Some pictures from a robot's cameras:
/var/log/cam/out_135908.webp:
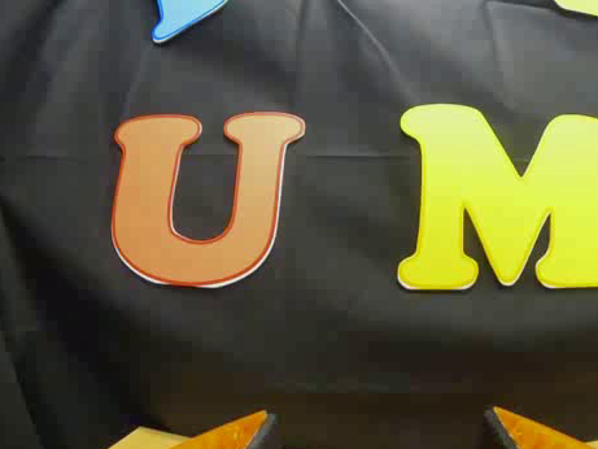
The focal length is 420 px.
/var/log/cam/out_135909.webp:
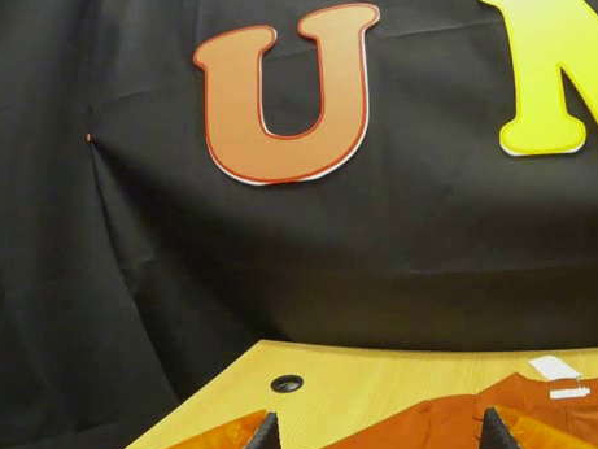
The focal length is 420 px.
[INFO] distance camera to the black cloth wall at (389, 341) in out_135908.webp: 0.551 metres.
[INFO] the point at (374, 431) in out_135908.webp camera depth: 0.572 metres.
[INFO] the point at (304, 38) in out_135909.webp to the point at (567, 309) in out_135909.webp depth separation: 0.093 metres.
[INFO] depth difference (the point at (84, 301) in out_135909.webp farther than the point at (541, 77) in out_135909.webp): 0.320 metres.
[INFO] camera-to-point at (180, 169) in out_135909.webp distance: 0.722 metres.
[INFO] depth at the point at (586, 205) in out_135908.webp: 0.513 metres.
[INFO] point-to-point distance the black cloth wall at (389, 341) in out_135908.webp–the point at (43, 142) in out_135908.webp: 0.754 metres.
